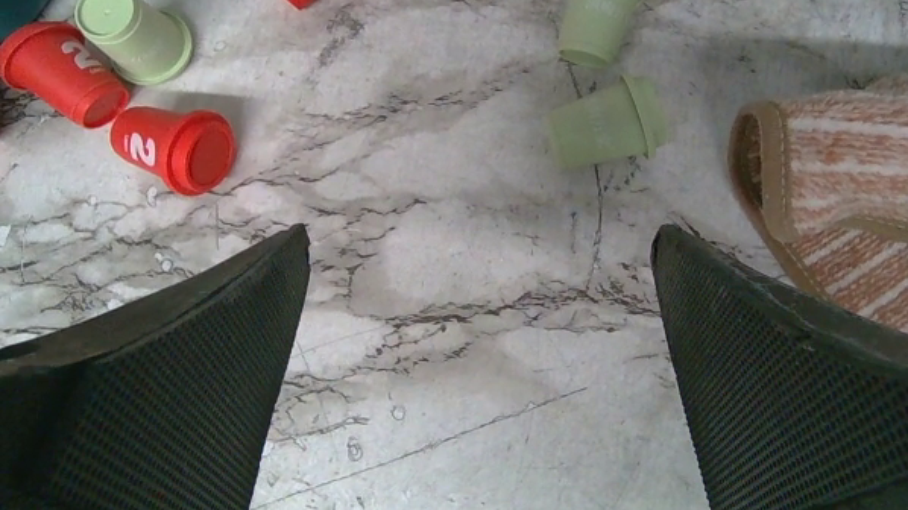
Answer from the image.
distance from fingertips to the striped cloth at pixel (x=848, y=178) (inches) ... 5.2
